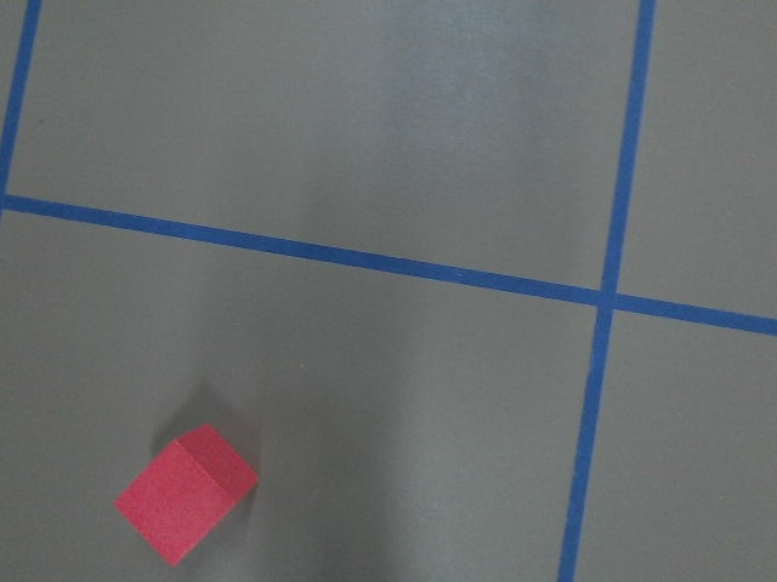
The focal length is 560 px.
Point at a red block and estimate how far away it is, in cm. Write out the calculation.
Pixel: (198, 478)
Opposite edges: (154, 459), (217, 521)
Size in the image = sqrt((217 - 154)^2 + (521 - 459)^2) = 88 px
True size: about 4.9 cm
Depth = focal length * true size / size in the image = 560 * 4.9 / 88 = 31.2 cm
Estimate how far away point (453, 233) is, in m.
0.358
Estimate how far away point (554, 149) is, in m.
0.357
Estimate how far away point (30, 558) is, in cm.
36.1
